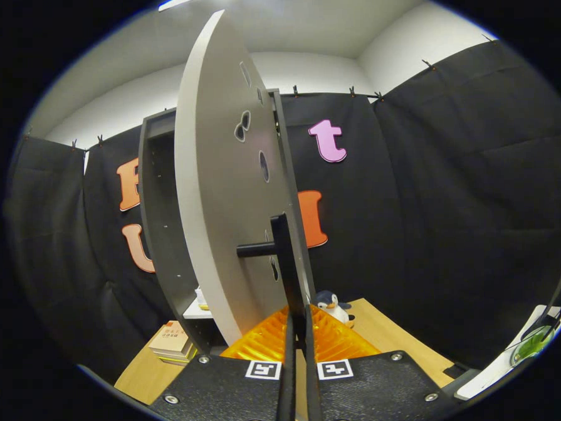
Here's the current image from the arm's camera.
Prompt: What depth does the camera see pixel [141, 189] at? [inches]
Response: 16.3 in.

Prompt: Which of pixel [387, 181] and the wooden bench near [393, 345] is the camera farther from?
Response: Farther: pixel [387, 181]

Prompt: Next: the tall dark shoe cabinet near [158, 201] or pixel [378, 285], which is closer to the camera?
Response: That's the tall dark shoe cabinet near [158, 201].

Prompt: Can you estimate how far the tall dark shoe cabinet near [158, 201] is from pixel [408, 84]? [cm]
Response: Just about 133.7 cm.

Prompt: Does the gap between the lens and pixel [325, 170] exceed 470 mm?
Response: yes

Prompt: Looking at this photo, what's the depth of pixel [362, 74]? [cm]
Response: The camera is 105.9 cm from pixel [362, 74].

